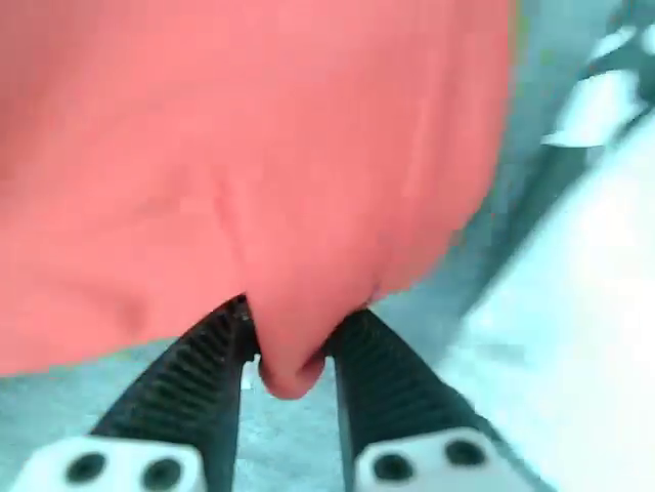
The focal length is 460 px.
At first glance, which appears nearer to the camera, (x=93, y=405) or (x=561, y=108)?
(x=561, y=108)

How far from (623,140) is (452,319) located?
3.31 inches

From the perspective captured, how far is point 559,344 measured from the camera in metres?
0.15

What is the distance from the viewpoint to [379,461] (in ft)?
0.25

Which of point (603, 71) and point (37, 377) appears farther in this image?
point (37, 377)

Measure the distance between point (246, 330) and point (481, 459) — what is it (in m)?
0.06

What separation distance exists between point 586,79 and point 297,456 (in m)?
0.18

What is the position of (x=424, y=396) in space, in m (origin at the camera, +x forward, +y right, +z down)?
(0.090, 0.020, 0.030)

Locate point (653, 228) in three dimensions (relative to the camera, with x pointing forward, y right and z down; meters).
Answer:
(0.140, 0.100, -0.004)

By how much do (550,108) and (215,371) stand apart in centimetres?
13.5

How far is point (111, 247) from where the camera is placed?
157 mm

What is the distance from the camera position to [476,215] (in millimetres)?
170

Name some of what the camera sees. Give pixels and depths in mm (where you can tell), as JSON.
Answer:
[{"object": "white shirt", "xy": [573, 308], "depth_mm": 149}, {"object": "red shirt", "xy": [256, 154]}]

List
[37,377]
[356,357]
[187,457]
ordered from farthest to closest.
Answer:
[37,377], [356,357], [187,457]

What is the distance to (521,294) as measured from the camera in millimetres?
158

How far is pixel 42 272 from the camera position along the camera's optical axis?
160mm

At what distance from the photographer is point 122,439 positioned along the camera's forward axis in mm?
77

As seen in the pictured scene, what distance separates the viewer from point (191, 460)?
0.07m
